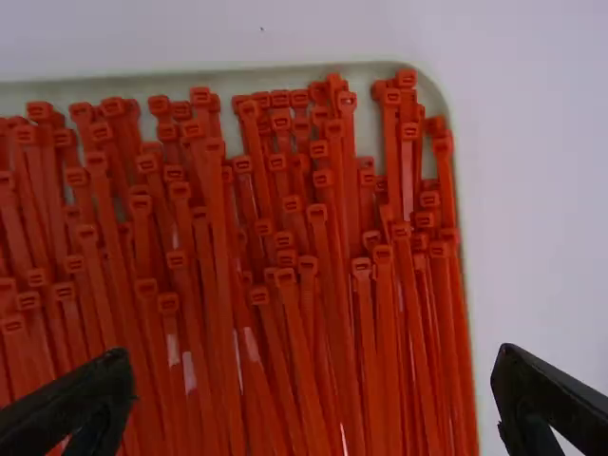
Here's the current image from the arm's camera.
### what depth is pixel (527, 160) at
0.207 m

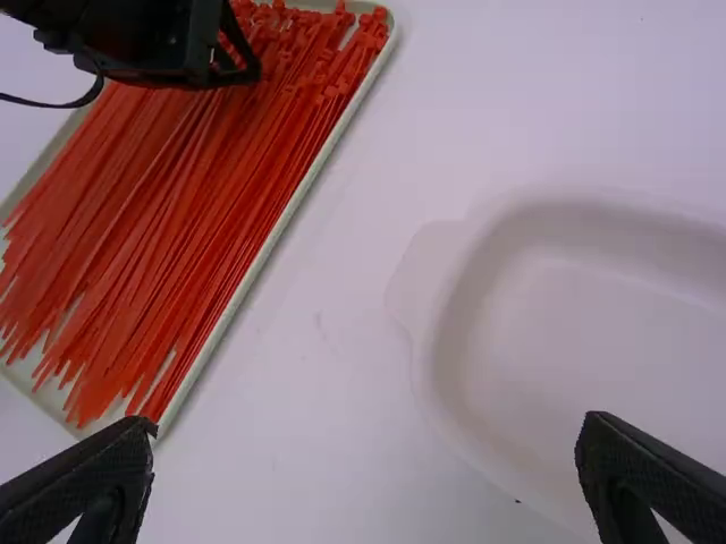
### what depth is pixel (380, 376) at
0.249 m

